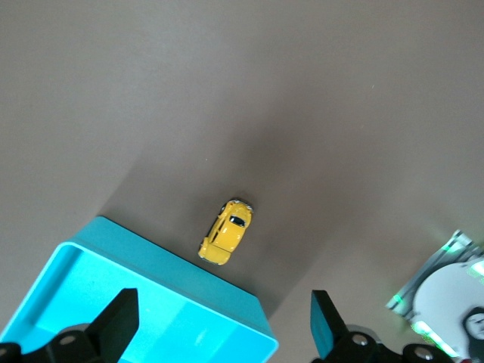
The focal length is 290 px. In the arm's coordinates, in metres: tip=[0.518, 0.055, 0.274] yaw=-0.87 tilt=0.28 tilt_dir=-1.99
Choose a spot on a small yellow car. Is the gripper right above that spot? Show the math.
Small yellow car: pixel (225, 234)
Going straight down, the gripper lands at: (212, 164)
Gap right in the picture ≈ 0.012 m
Gap up in the picture ≈ -0.095 m
Picture right, in the arm's axes = (cos(yaw), sin(yaw)) = (cos(-0.87), sin(-0.87)) = (0.645, -0.764)
Picture up, in the arm's axes = (-sin(yaw), cos(yaw)) = (0.764, 0.645)
Move = gap right * picture right + gap up * picture up = 0.012 * (0.645, -0.764) + (-0.095) * (0.764, 0.645) = (-0.065, -0.070) m
Goal = tip + move = (0.518, 0.055) + (-0.065, -0.070) = (0.453, -0.015) m
Distance to move = sqrt((-0.065)^2 + (-0.070)^2) = 0.096 m
Lined up (within 0.02 m)? 0.096 >= 0.02, so no
